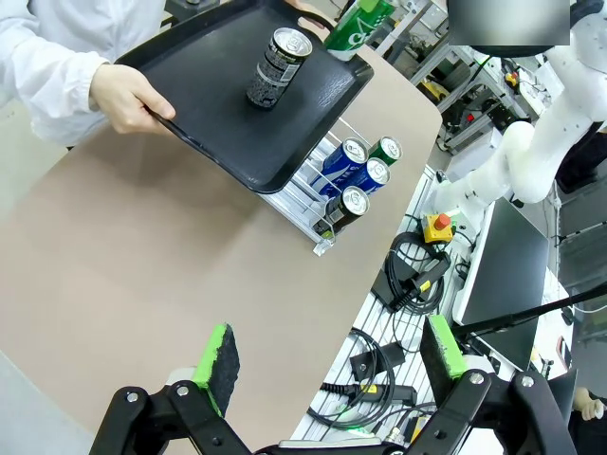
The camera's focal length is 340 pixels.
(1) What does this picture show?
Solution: A person in a white coat holds a black tray with a can on it over a tan table, beside a rack of drink cans, with robot equipment and cables nearby.
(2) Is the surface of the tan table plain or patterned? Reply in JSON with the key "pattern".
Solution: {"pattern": "plain"}
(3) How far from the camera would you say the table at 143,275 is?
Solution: Along the camera's viewing axis, the table at 143,275 is 0.487m out.
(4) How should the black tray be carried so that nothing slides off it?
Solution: Keep it level, gripping both sides.
